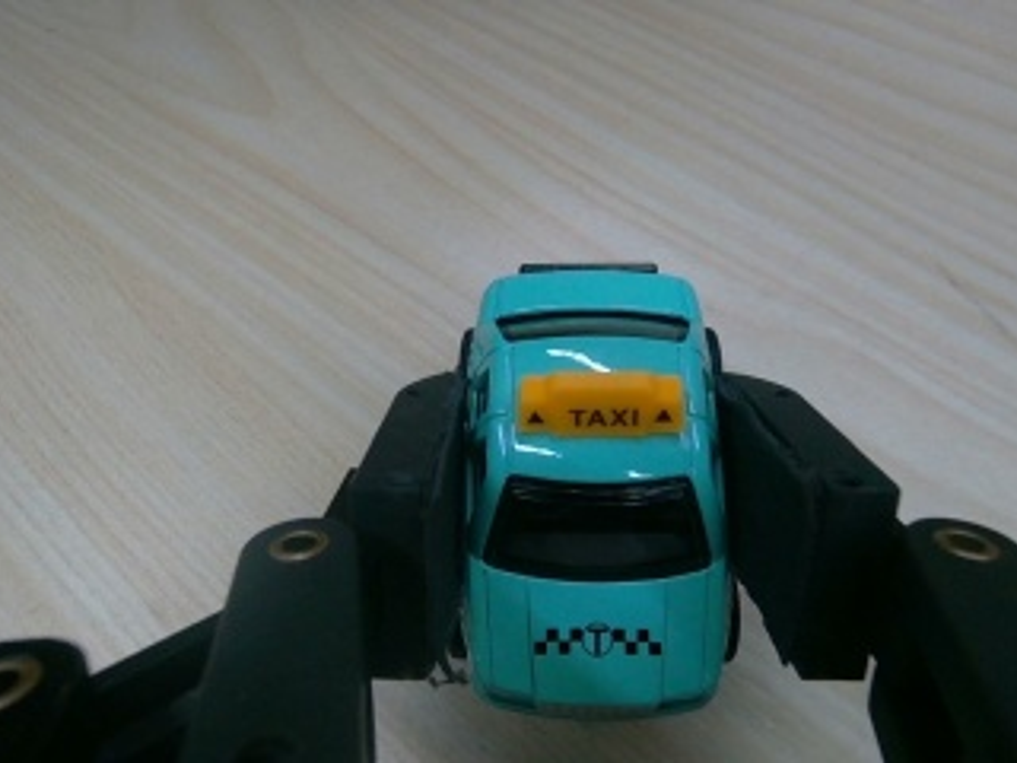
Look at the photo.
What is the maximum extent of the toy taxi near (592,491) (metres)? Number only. 0.055
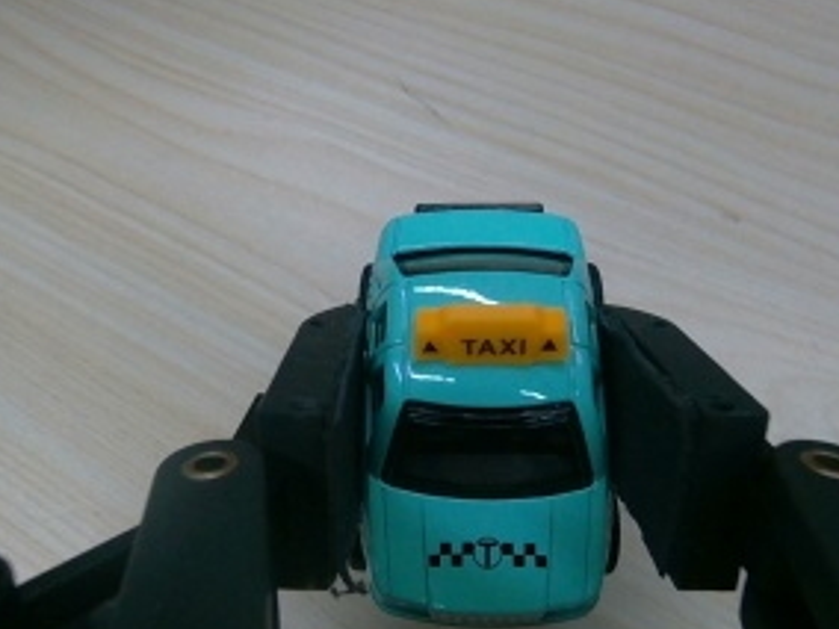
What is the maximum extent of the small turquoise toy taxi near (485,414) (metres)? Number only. 0.056
